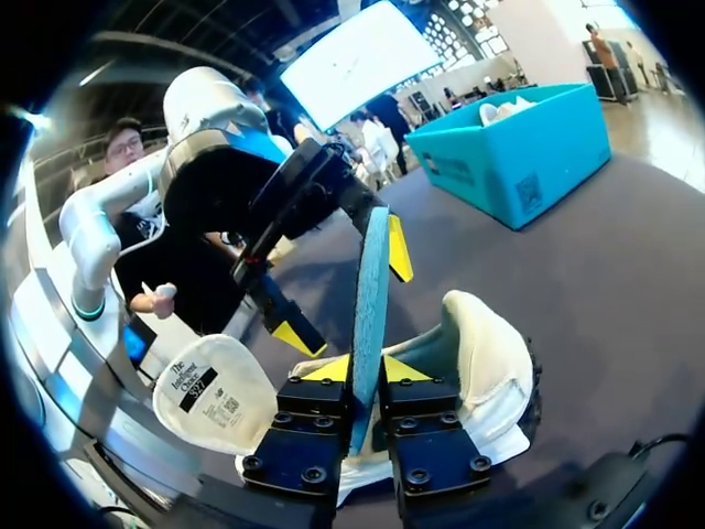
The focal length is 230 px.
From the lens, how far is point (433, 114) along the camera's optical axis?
16.356 feet

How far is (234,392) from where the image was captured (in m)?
0.115

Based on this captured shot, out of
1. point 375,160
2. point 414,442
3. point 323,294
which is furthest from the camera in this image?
point 375,160

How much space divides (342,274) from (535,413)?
41.0 centimetres

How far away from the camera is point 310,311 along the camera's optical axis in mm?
432

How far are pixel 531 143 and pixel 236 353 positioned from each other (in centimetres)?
35.4

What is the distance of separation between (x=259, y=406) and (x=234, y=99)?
254mm

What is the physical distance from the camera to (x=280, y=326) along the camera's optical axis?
0.162 meters

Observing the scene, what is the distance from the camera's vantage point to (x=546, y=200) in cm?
23.7

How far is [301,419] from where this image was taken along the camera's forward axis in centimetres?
6.6

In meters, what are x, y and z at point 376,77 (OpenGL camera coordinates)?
(0.054, 1.290, -1.151)

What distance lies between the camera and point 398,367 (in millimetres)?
98

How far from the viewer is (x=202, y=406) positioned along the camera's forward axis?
9.5cm

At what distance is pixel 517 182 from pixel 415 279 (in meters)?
0.190

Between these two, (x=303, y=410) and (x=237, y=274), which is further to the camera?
(x=237, y=274)

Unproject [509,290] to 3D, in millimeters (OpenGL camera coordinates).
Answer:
(147, -20, -210)

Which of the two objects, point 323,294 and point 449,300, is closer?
point 449,300

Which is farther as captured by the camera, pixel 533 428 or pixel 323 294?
pixel 323 294

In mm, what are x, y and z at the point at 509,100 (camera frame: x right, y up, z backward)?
(338, 407, -364)

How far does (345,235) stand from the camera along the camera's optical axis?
2.129 ft

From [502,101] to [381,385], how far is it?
0.649m

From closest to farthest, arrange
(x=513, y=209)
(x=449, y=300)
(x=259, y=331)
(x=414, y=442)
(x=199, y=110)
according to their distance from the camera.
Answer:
(x=414, y=442)
(x=449, y=300)
(x=199, y=110)
(x=513, y=209)
(x=259, y=331)

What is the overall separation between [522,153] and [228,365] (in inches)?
13.61
